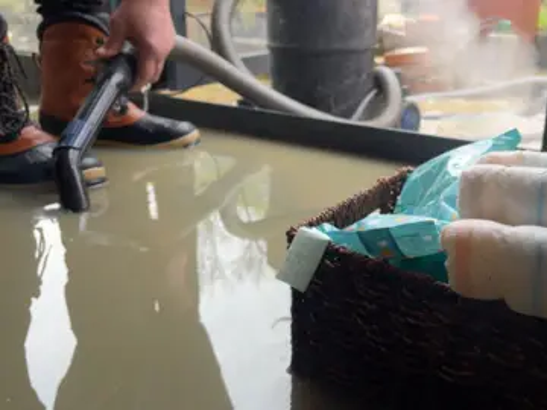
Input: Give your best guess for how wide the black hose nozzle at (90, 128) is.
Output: 5 centimeters
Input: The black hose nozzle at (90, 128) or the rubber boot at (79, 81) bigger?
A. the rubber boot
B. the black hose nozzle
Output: A
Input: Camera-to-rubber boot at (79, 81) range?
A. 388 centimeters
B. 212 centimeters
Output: B
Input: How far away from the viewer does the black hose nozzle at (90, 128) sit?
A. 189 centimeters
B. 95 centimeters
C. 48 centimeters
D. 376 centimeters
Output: A
